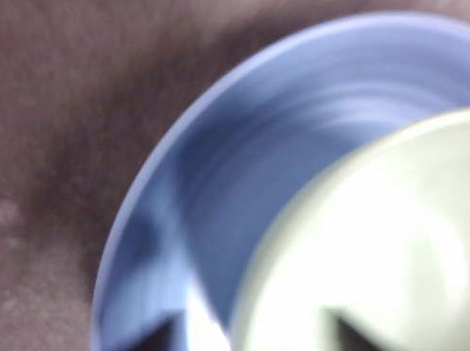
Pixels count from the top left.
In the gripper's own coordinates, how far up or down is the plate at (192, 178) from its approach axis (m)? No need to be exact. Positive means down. -0.03
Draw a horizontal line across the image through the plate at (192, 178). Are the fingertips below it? yes
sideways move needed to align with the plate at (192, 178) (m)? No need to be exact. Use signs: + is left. 0.02
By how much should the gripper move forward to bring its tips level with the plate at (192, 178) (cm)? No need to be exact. 3
